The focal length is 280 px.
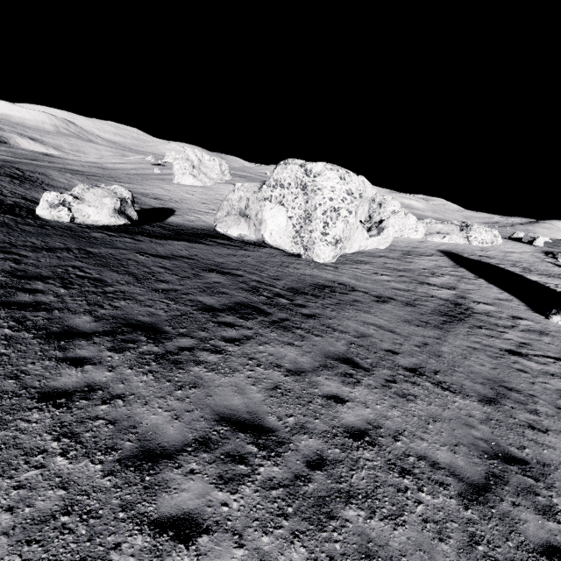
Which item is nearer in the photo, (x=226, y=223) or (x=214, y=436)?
(x=214, y=436)

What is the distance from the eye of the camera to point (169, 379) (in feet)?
20.0

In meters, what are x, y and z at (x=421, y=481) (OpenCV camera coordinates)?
(2.57, 3.67, 5.12)

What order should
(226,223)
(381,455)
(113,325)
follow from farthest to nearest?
(226,223)
(113,325)
(381,455)

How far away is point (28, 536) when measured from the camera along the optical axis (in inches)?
125

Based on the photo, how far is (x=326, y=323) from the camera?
1109 cm

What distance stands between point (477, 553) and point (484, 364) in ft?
27.0

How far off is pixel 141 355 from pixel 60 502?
3.29 m

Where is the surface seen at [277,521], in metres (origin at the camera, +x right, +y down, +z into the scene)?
(-0.04, 3.37, 3.92)

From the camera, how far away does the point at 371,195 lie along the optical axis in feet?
129

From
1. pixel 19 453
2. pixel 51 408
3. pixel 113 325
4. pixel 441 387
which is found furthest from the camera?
pixel 441 387

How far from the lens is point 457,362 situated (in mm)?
10344

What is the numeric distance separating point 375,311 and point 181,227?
22.6 metres

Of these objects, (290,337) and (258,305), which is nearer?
(290,337)

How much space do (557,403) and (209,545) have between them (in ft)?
37.5

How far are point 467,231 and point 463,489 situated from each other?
38556 millimetres

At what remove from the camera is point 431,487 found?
5055mm

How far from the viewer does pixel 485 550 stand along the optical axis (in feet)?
13.9

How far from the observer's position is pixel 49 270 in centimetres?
998

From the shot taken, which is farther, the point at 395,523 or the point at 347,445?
the point at 347,445

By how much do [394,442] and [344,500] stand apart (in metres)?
2.02

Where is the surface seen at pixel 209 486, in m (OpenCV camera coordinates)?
(-1.06, 3.05, 4.16)

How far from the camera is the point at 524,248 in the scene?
35594mm
